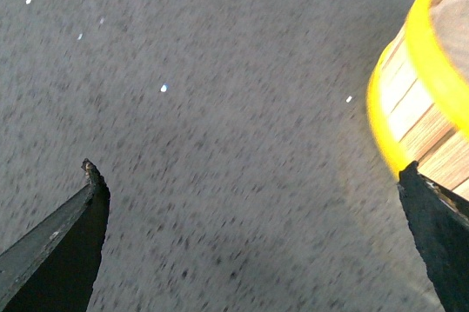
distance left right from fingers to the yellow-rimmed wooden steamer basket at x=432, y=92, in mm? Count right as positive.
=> +97
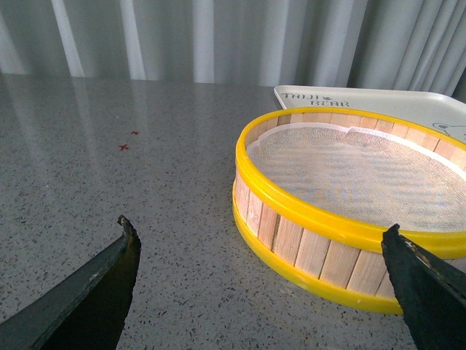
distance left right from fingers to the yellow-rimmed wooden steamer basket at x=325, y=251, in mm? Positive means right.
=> +51
